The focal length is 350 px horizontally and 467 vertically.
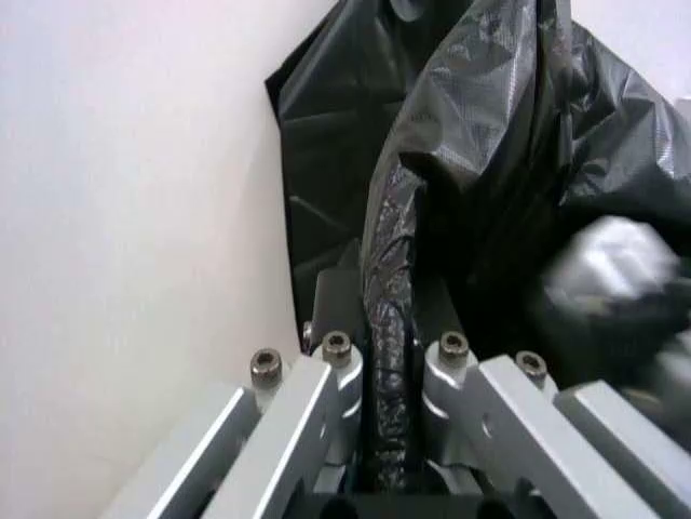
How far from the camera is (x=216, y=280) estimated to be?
16.82 inches

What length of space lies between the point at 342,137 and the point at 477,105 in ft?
0.95

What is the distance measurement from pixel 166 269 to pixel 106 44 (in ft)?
0.59

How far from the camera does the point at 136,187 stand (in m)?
0.37

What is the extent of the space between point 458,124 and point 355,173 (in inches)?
11.93

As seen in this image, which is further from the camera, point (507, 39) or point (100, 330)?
point (100, 330)

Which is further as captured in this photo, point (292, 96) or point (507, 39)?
point (292, 96)

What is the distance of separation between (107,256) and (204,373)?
0.16 m

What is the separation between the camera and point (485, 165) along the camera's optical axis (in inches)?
4.30

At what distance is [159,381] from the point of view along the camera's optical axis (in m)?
0.44

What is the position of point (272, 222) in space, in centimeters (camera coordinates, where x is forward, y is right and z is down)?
(42.8, -8.7, -3.6)

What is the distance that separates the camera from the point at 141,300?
1.328 feet

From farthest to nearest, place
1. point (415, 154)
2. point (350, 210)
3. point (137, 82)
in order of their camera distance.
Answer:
point (350, 210), point (137, 82), point (415, 154)

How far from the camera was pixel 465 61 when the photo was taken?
0.12m

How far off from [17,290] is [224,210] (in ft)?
0.71

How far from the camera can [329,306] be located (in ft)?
0.34

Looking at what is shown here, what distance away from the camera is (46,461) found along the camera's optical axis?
0.43m

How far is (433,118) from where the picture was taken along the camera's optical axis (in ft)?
0.37

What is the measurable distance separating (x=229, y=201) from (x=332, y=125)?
0.442ft

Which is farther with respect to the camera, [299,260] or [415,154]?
[299,260]

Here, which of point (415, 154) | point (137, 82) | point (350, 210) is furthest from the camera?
point (350, 210)

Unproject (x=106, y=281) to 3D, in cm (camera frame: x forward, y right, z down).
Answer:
(38.7, -26.4, 1.6)

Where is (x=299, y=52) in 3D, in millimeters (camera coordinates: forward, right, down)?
(377, -48, -170)
